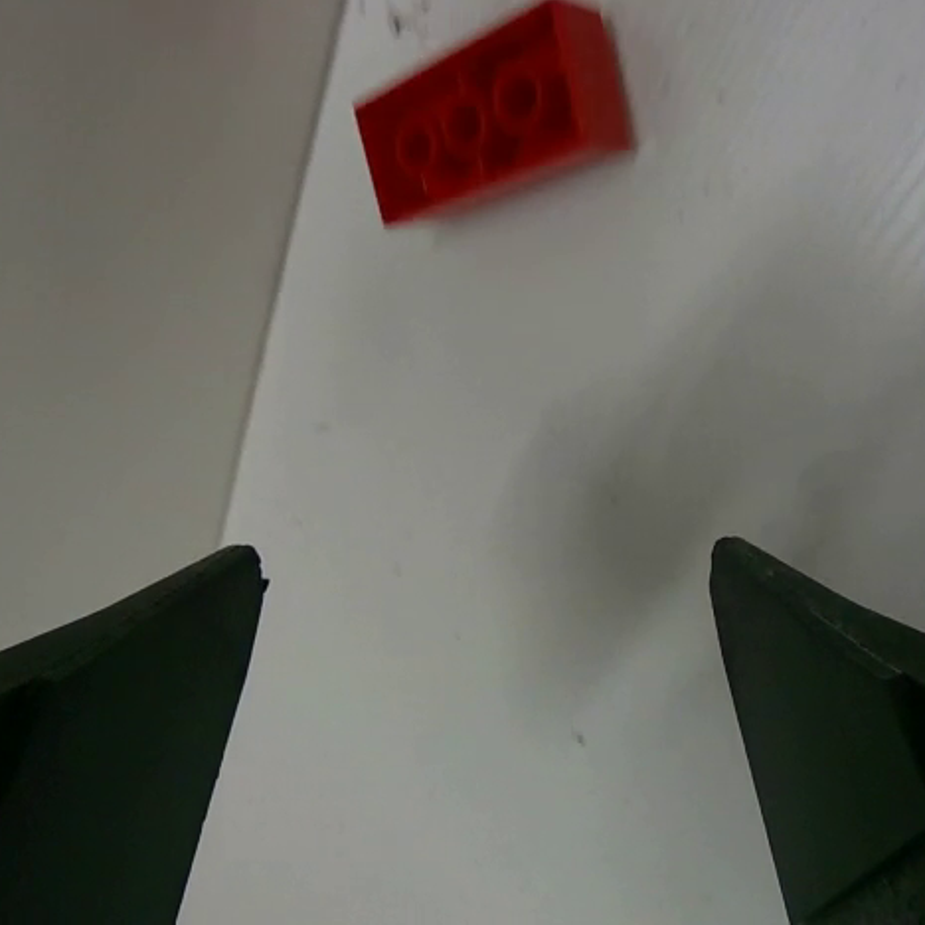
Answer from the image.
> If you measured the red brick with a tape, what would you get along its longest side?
around 6.7 centimeters
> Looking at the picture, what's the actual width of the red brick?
around 3.3 centimeters
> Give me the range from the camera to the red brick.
around 17.6 centimeters
